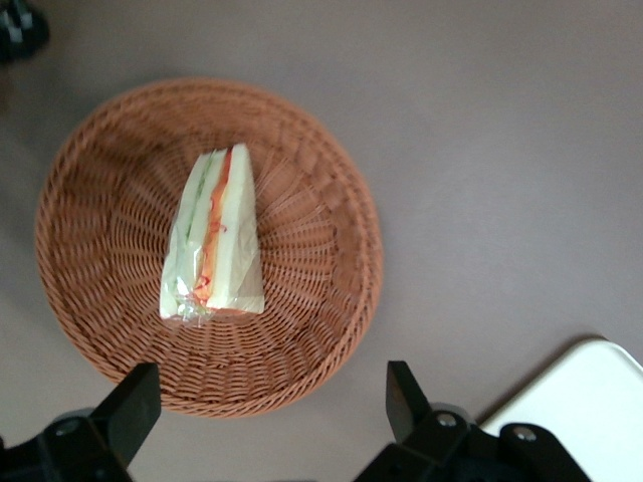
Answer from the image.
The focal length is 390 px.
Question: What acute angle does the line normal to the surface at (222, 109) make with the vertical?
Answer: 51°

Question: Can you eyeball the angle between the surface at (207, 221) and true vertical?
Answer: 45°

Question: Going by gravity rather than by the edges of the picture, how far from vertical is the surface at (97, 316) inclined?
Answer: 31°

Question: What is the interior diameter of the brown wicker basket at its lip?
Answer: 10.9 inches

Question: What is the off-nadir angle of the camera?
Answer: 11°

